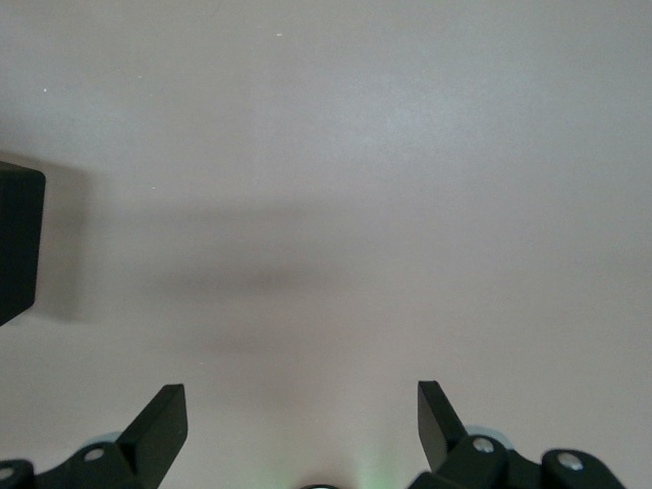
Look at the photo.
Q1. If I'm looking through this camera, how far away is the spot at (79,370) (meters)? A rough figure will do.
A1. 0.65 meters.

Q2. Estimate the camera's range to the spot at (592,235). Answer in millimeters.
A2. 584 millimeters.

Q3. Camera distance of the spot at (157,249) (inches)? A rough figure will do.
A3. 24 inches.

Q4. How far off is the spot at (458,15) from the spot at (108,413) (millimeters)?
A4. 824 millimeters.

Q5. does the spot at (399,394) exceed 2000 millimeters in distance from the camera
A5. No.

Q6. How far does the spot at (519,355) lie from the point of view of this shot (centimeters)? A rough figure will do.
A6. 63 centimeters.

